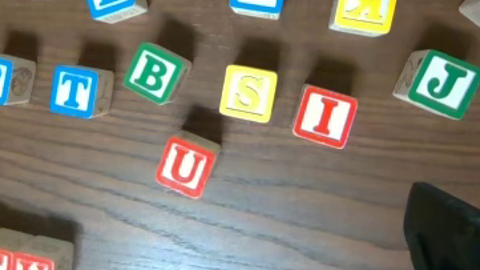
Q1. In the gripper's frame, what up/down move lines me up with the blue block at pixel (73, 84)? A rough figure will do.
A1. Move the gripper 0.05 m down.

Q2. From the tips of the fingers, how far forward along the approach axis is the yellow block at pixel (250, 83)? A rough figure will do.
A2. Roughly 0.16 m ahead of the tips.

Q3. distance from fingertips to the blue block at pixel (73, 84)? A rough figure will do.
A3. I estimate 0.20 m.

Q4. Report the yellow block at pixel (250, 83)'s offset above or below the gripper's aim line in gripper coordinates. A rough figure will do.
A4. Go 0.04 m down.

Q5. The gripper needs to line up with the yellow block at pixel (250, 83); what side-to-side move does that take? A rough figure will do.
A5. Approximately 0.04 m right.

